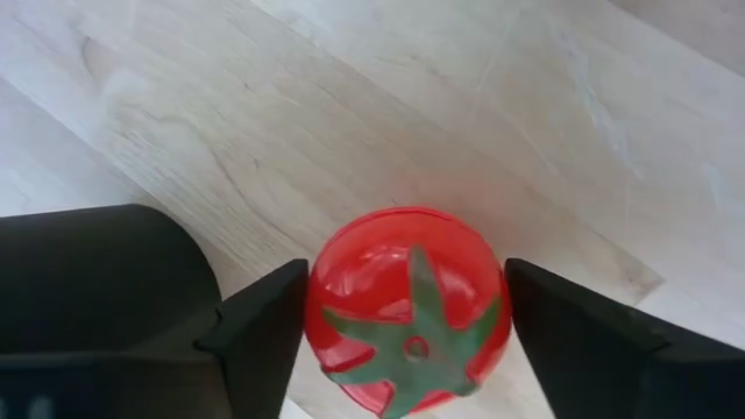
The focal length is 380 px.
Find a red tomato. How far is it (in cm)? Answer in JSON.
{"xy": [408, 307], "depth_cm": 8.5}
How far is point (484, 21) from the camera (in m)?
0.102
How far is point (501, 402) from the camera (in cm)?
13.5
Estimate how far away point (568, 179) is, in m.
0.106
